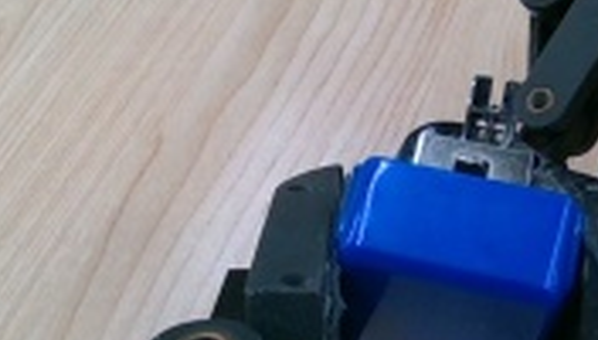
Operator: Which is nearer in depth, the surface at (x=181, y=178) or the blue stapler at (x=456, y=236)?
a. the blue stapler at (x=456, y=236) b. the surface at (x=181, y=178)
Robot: a
